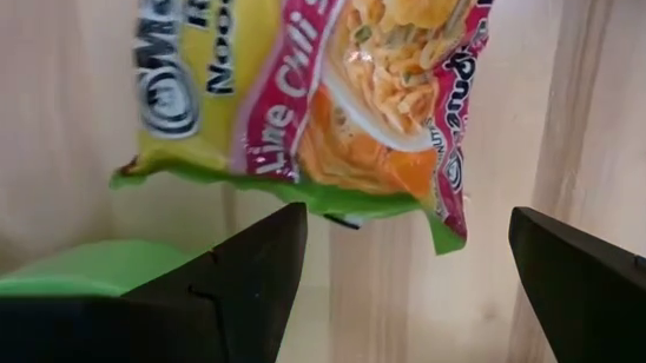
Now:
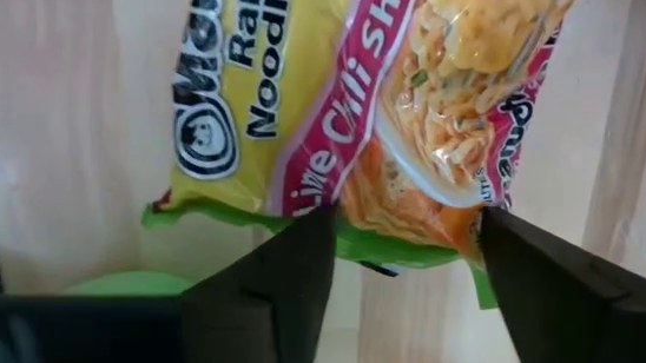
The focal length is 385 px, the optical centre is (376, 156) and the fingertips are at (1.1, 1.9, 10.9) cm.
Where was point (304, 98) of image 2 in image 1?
[257, 53]
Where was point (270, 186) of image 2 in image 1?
[232, 143]
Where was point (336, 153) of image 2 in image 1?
[292, 108]
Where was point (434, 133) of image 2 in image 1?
[382, 88]
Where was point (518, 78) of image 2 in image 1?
[455, 33]
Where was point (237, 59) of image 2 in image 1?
[192, 21]
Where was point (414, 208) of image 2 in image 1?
[365, 153]
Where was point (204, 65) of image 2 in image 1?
[162, 29]
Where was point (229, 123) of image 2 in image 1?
[189, 83]
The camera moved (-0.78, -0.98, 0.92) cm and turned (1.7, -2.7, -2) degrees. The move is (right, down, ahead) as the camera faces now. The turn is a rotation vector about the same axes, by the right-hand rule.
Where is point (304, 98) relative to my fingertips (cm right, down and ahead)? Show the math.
Match in image 1: (257, 53)
Lens distortion: small
With the camera's turn undone = (257, 53) rotated by (-1.7, 2.7, 2) degrees = (281, 63)
Disparity in y = 63 - 98 = -35 px
Pixels from centre = 63 - 156 = -93 px
Depth = (focal length · move down - pixels from centre · move ahead) / disparity = (385 · (-0.98) - (-93) · 0.92) / (-35) = (-377.3 - (-85.56)) / (-35) = -291.74 / (-35) = 8.3 cm
Right of the camera = (x - centre x) · depth / focal length = (304 - 376) · 8.3 / 385 = -1.6 cm
Down from the camera = (y - centre y) · depth / focal length = (98 - 156) · 8.3 / 385 = -1.3 cm
Offset = (right, down, depth) - fingertips = (-1.6, -1.3, 8.3) - (1.1, 1.9, 10.9) = (-2.7, -3.2, -2.6) cm
Between the fingers? no
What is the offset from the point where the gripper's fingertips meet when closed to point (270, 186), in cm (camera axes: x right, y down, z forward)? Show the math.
Match in image 1: (232, 143)
Lens distortion: small
With the camera's turn undone = (232, 143) rotated by (-1.7, 2.7, 2) degrees = (253, 150)
Disparity in y = 150 - 186 = -36 px
Pixels from centre = 150 - 156 = -6 px
Depth = (focal length · move down - pixels from centre · move ahead) / disparity = (385 · (-0.98) - (-6) · 0.92) / (-36) = (-377.3 - (-5.52)) / (-36) = -371.78 / (-36) = 10.3 cm
Right of the camera = (x - centre x) · depth / focal length = (270 - 376) · 10.3 / 385 = -2.8 cm
Down from the camera = (y - centre y) · depth / focal length = (186 - 156) · 10.3 / 385 = 0.8 cm
Offset = (right, down, depth) - fingertips = (-2.8, 0.8, 10.3) - (1.1, 1.9, 10.9) = (-3.9, -1.1, -0.6) cm
Between the fingers? maybe
